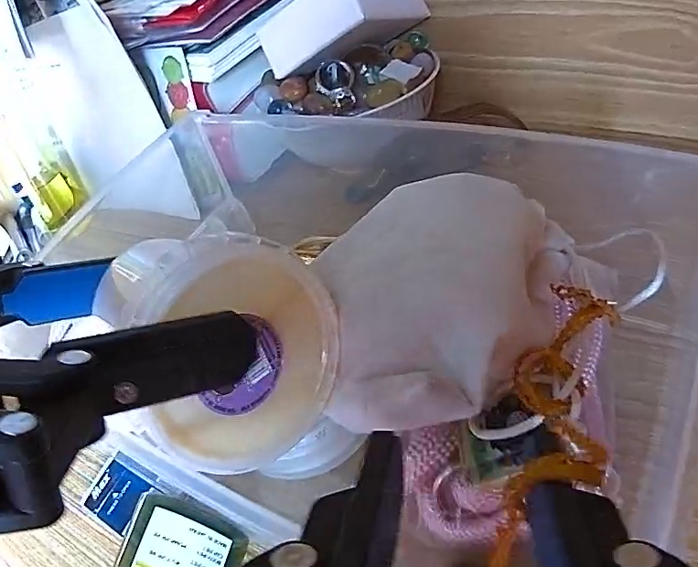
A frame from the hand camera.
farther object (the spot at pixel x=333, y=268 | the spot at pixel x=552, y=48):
The spot at pixel x=552, y=48.
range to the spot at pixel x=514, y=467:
14 centimetres.
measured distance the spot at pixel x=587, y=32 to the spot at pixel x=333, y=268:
22 centimetres.
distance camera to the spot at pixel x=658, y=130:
29 centimetres.
